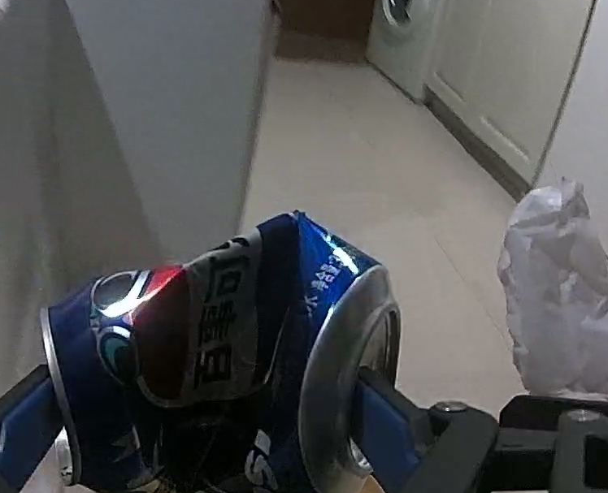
[request] What depth would a depth sensor at the camera report for pixel column 385, row 249, in centimetres?
[reply] 166 centimetres
[request] What's the spatial distance between pixel column 460, row 483 and pixel column 187, row 215, in centimetres?
[reply] 121 centimetres
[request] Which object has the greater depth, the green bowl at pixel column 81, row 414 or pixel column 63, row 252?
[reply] can't see any green bowl
[request] Find the can and give the pixel.
[reply] column 219, row 359
